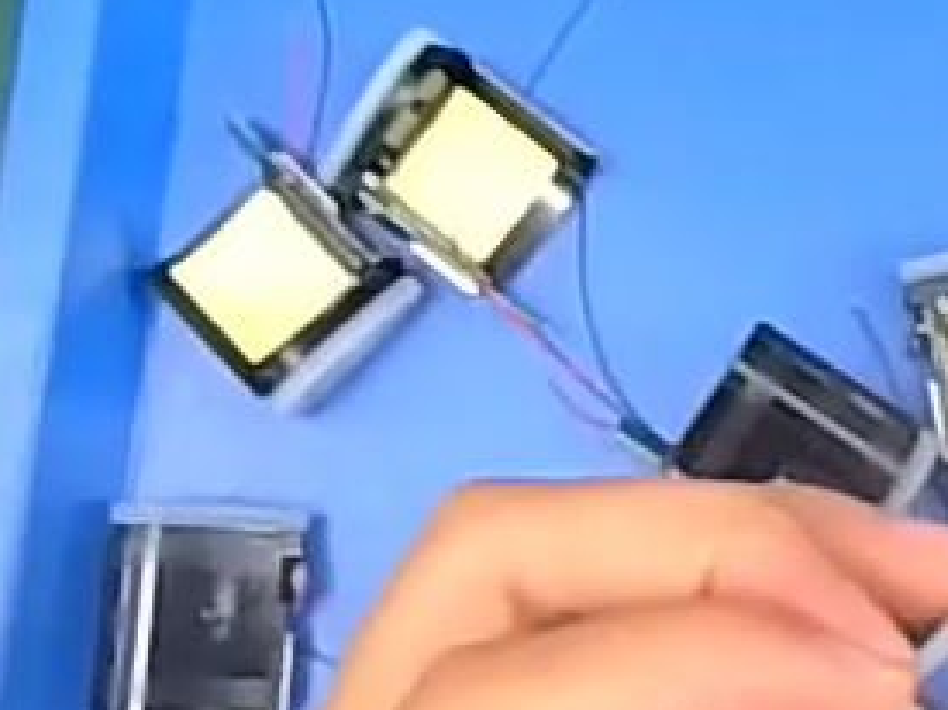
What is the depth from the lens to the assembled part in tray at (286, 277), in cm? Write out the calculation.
Opposite edges: (214, 219), (361, 365)
Physical span across the line of sight ≈ 4.0 cm
Span in the image = √((361 - 214)² + (365 - 219)²) = 207 px
Focal length ≈ 2000 px
Distance = focal length × physical span / span in the image = 2000 × 4.0 / 207 = 38.6 cm
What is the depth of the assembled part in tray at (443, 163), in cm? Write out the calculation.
Opposite edges: (360, 97), (548, 240)
Physical span across the line of sight ≈ 4.5 cm
Span in the image = √((548 - 360)² + (240 - 97)²) = 236 px
Distance = focal length × physical span / span in the image = 2000 × 4.5 / 236 = 38.1 cm
